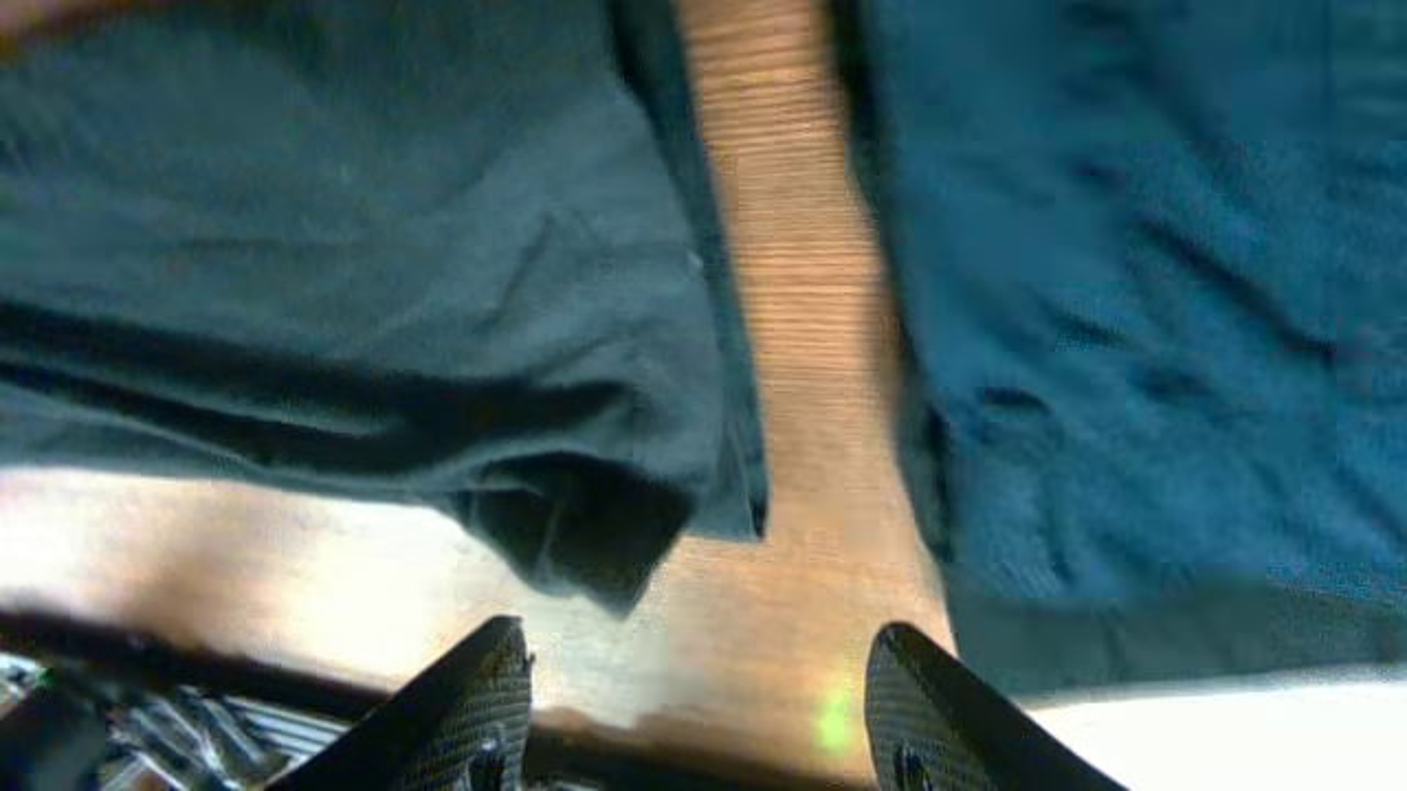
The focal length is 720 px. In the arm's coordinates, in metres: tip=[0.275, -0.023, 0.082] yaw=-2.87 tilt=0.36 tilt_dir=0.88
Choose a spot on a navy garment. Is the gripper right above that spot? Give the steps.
Navy garment: pixel (368, 282)
Spot straight below the gripper: (819, 312)
Gap right in the picture ≈ -0.128 m
Gap up in the picture ≈ -0.010 m, after correcting for the viewing angle (in raw pixels, the point is above the landing spot)
Picture right, in the arm's axes = (cos(yaw), sin(yaw)) = (cos(-2.87), sin(-2.87)) = (-0.963, -0.268)
Picture up, in the arm's axes = (-sin(yaw), cos(yaw)) = (0.268, -0.963)
Move = gap right × picture right + gap up × picture up = -0.128 × (-0.963, -0.268) + (-0.010) × (0.268, -0.963) = (0.121, 0.044) m
Target = tip + move = (0.275, -0.023) + (0.121, 0.044) = (0.396, 0.021) m
Length of the move = √(0.121² + 0.044²) = 0.129 m
Lined up (within 0.02 m)? 0.129 ≥ 0.02, so no
